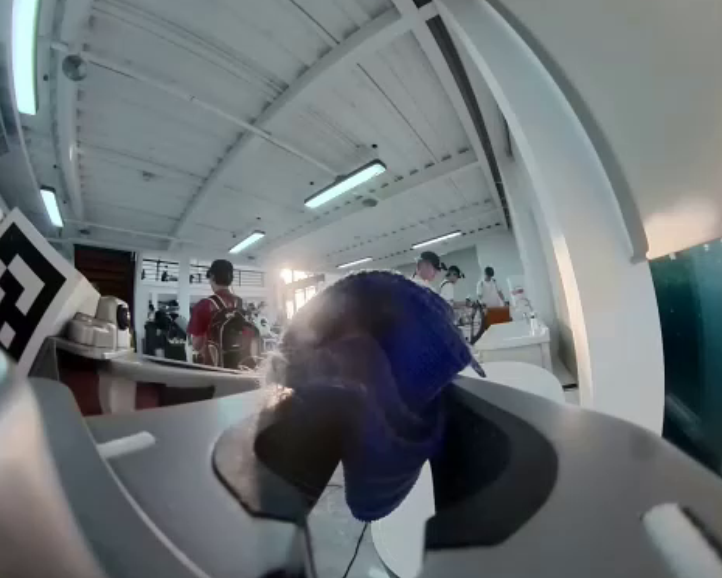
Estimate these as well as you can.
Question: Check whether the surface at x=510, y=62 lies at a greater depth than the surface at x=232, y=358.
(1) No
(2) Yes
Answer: (1) No

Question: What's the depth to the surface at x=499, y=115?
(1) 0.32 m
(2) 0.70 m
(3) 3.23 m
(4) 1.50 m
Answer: (4) 1.50 m

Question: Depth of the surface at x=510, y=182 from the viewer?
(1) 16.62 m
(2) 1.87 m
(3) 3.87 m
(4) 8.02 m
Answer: (2) 1.87 m

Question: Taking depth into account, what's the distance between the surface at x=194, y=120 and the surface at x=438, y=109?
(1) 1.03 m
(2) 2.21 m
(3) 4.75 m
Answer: (2) 2.21 m

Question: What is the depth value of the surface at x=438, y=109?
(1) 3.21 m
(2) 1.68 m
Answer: (2) 1.68 m

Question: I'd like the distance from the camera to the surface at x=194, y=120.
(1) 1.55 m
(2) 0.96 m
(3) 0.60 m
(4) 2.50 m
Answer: (1) 1.55 m

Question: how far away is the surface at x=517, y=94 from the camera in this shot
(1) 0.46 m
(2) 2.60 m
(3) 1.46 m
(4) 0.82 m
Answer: (1) 0.46 m

